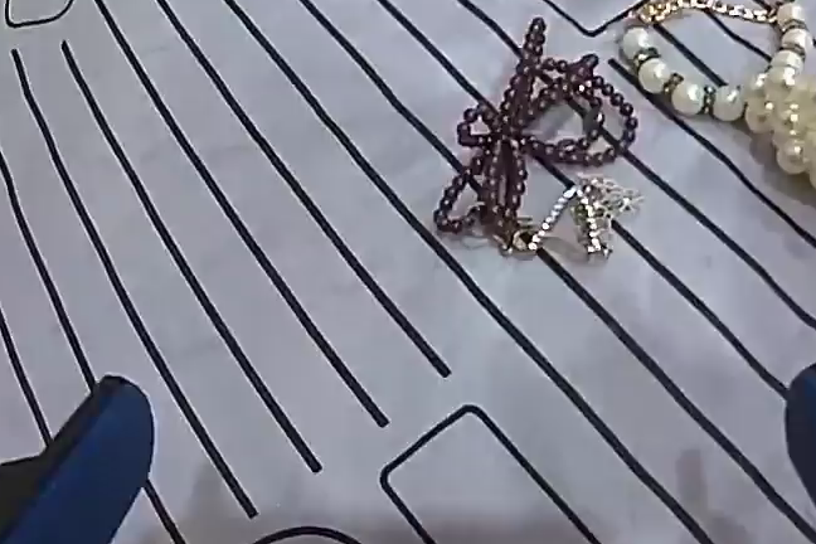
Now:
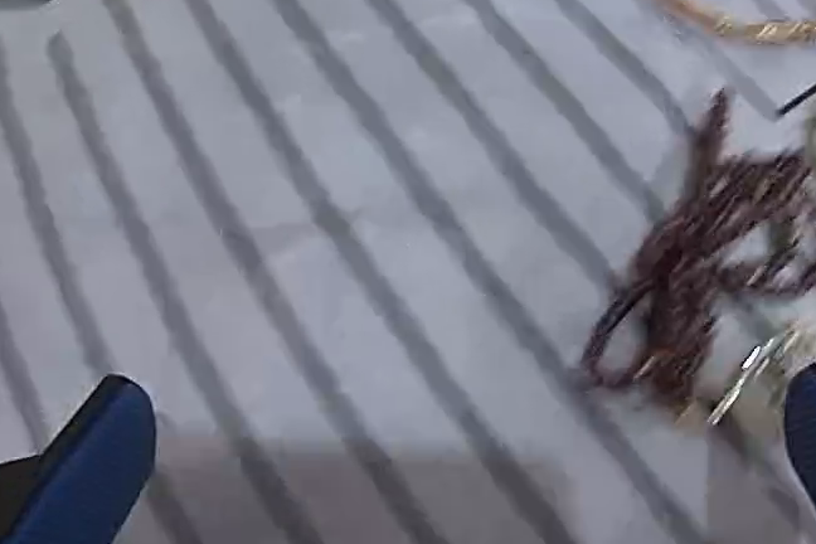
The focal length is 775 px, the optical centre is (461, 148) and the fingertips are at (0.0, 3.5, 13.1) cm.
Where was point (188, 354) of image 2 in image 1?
[166, 247]
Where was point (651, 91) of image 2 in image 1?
[494, 28]
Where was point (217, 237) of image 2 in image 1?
[182, 161]
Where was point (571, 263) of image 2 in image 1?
[428, 156]
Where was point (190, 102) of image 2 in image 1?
[158, 77]
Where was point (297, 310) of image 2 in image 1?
[238, 208]
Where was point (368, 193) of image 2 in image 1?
[283, 122]
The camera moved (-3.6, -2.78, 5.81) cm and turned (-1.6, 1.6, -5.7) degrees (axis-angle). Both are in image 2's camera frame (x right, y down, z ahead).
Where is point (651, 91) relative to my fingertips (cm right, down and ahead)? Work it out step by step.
Same point in image 1: (494, 28)
Lens distortion: small
Without the rotation = (494, 28) rotated by (1.6, -1.6, 5.7) degrees = (485, 9)
Disparity in x = 485 - 651 = -166 px
Pixels from centre = 485 - 461 = 24 px
Depth = (focal length * move right - pixels from centre * move ahead) / disparity = (775 * (-3.6) - 24 * 5.81) / (-166) = (-2790 - 139.44) / (-166) = -2929.44 / (-166) = 17.6 cm
Right of the camera = (x - centre x) * depth / focal length = (651 - 461) * 17.6 / 775 = 4.3 cm
Down from the camera = (y - centre y) * depth / focal length = (91 - 148) * 17.6 / 775 = -1.3 cm
From the fingertips = (right, down, depth) - fingertips = (4.3, -1.3, 17.6) - (0.0, 3.5, 13.1) = (4.3, -4.8, 4.5) cm
Between the fingers? no
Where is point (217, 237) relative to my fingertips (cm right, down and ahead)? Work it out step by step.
Same point in image 1: (182, 161)
Lens distortion: small
Without the rotation = (182, 161) rotated by (1.6, -1.6, 5.7) degrees = (158, 110)
Disparity in y = 110 - 237 = -127 px
Pixels from centre = 110 - 148 = -38 px
Depth = (focal length * move down - pixels from centre * move ahead) / disparity = (775 * (-2.78) - (-38) * 5.81) / (-127) = (-2154.5 - (-220.78)) / (-127) = -1933.72 / (-127) = 15.2 cm
Right of the camera: about -5.0 cm
Down from the camera: about 1.8 cm
From the fingertips = (right, down, depth) - fingertips = (-5.0, 1.8, 15.2) - (0.0, 3.5, 13.1) = (-5.0, -1.7, 2.1) cm
Between the fingers? no
